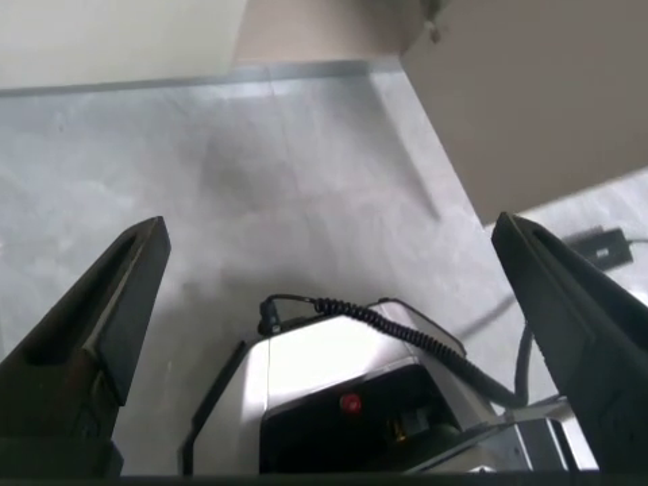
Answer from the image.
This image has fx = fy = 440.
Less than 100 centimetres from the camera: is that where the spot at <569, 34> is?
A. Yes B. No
A
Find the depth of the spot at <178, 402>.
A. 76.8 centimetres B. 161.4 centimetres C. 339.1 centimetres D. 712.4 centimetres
A
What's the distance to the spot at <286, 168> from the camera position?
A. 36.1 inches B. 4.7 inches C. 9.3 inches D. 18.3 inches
A
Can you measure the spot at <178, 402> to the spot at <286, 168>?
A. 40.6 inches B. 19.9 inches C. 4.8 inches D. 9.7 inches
B
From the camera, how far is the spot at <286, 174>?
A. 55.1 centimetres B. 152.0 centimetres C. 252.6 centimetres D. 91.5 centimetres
D
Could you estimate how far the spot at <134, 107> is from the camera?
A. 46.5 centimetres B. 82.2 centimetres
B
